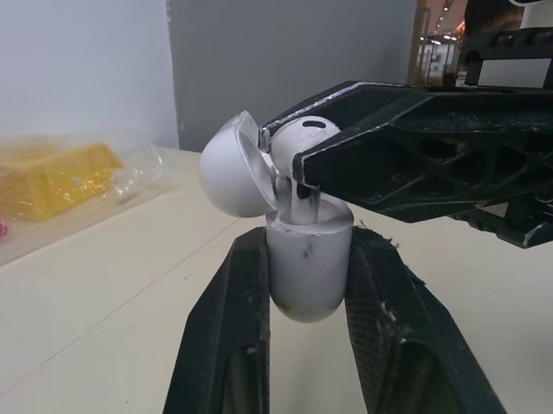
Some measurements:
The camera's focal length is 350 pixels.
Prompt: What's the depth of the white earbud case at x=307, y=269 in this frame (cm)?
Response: 7.6 centimeters

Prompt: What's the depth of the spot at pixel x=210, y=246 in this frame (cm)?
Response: 37.7 centimeters

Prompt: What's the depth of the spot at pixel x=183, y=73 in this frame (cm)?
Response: 80.2 centimeters

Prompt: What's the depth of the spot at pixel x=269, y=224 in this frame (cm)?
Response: 7.8 centimeters

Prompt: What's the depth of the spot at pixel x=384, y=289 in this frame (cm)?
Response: 6.4 centimeters

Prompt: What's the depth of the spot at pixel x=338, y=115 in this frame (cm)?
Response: 8.7 centimeters

